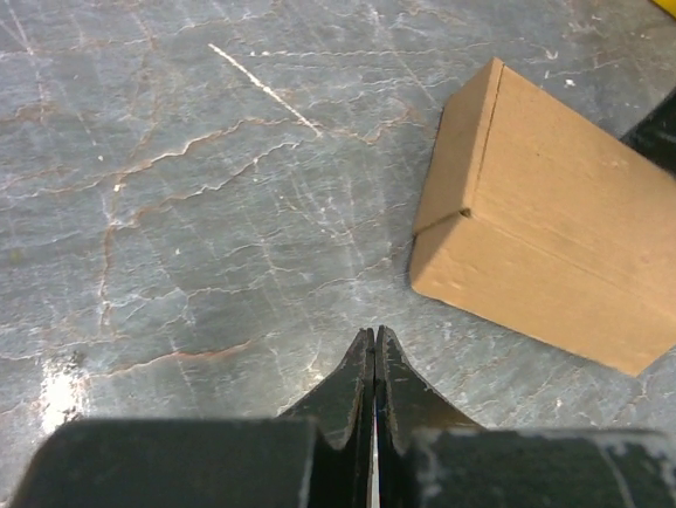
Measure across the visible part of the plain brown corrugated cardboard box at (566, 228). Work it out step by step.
True size ≈ 12.6 cm
Edges: (525, 333), (604, 132)
Size in the image = sqrt((604 - 525)^2 + (333 - 132)^2) = 216 px
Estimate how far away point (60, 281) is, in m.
0.18
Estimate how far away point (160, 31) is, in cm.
21.7
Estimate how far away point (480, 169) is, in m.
0.22
